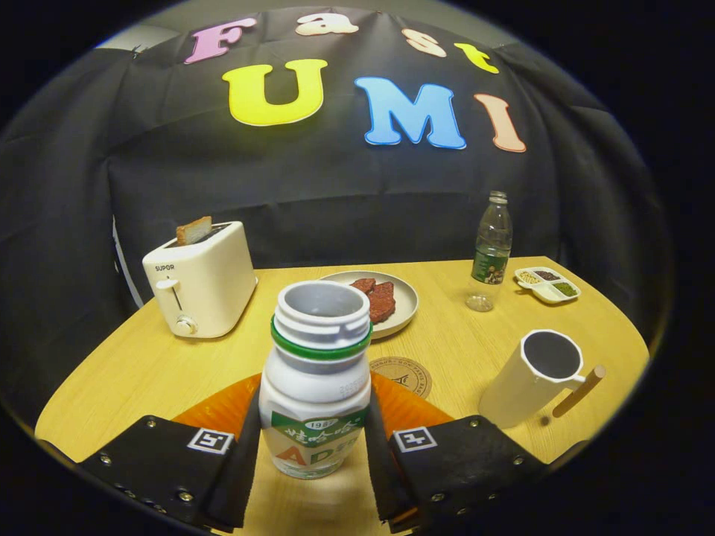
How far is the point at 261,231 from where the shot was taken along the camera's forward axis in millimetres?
631

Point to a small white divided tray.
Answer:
[547,284]

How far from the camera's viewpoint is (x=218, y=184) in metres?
0.546

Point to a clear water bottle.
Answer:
[491,254]

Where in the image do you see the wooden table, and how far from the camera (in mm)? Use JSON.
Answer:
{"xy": [146, 364], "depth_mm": 246}

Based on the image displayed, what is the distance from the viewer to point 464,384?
26.1cm

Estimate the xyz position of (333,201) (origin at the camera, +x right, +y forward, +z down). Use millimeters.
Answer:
(-62, 648, -211)

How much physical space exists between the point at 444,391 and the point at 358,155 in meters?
0.651

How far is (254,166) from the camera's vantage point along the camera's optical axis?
55.4cm

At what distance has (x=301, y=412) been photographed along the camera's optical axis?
0.085m

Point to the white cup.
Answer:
(532,379)

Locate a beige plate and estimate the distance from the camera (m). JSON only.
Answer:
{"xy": [407, 298], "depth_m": 0.441}

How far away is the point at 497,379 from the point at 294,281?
0.466 meters

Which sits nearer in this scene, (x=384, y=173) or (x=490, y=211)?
(x=490, y=211)

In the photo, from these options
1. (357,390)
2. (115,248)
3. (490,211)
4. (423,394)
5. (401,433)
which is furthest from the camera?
(115,248)

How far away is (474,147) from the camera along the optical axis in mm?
686

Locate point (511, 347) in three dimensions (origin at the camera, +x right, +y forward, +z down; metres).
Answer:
(0.252, 0.314, 0.137)

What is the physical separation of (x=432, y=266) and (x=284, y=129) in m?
0.570

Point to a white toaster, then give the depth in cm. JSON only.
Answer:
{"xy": [200, 281], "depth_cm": 27.8}

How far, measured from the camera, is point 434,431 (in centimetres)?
6.9

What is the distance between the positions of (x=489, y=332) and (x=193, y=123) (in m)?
0.889

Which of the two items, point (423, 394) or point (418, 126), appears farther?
point (418, 126)

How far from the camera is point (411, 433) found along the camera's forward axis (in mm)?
68
